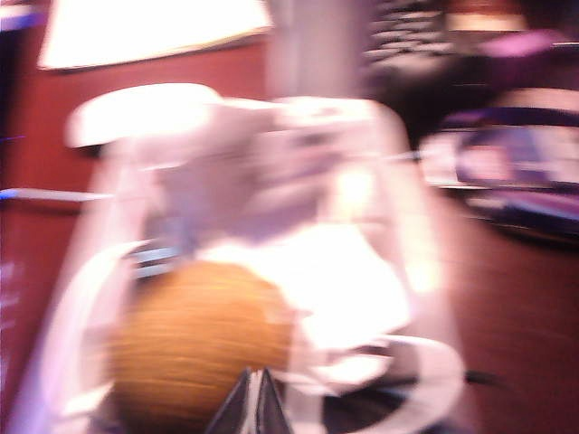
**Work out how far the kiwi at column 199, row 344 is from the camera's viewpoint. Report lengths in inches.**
5.9 in.

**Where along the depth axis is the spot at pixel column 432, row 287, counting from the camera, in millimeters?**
267 mm.

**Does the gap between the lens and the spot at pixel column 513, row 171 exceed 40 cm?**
No.

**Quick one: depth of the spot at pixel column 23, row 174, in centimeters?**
33.1 cm.

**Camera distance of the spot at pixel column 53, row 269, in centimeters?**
27.7 cm.

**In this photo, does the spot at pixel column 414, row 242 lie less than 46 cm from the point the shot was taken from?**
Yes.

